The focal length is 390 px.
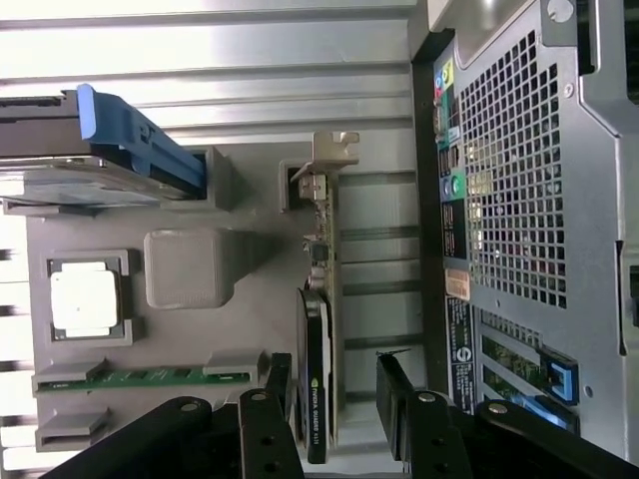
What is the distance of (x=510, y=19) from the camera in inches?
6.59

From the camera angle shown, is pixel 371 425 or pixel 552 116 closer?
pixel 552 116

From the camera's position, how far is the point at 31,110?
0.123 m

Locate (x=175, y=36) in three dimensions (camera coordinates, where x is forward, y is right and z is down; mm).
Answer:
(277, -102, -148)

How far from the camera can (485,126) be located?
0.201m

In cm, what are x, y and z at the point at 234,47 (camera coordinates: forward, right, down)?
(27.8, -6.0, -14.0)

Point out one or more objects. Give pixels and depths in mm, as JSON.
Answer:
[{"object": "hard drive", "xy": [141, 150], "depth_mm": 144}, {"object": "matte grey moulded tray", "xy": [189, 269], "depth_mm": 136}, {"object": "slim green RAM stick", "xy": [149, 376], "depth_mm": 260}, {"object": "gpu", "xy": [315, 379], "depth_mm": 203}, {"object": "computer case", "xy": [508, 169], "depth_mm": 183}, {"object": "square silver processor", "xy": [88, 303], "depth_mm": 257}]

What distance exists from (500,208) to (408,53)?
0.146 meters

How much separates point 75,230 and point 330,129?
0.192 m

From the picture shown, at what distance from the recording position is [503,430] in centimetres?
9.0

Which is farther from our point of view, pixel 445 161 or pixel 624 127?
pixel 445 161

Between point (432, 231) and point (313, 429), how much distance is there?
0.486ft

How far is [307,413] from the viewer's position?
8.22 inches

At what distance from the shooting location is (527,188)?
0.165 m

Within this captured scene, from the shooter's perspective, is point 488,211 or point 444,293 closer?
point 488,211

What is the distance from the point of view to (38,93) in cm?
27.7

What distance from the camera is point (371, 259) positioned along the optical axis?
11.29 inches

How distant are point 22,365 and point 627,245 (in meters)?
0.360
